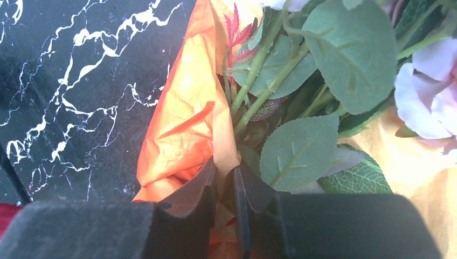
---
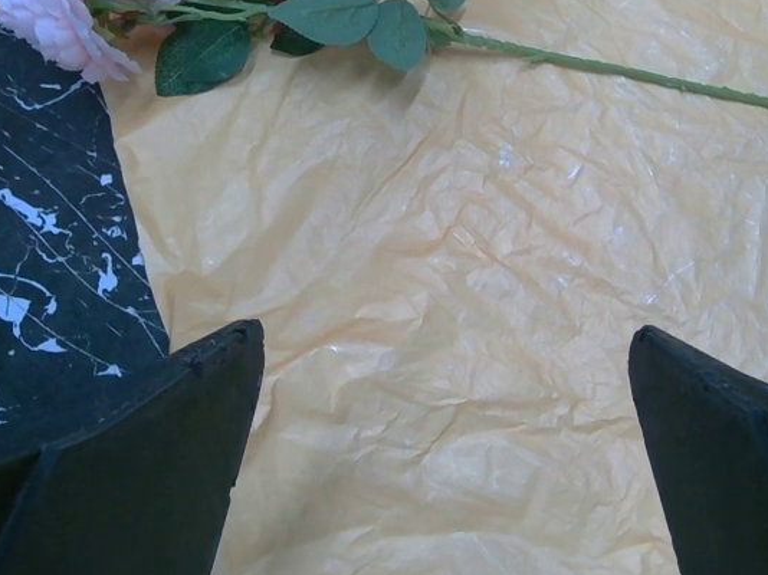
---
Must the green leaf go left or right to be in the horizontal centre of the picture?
right

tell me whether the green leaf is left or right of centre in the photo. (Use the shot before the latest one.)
right

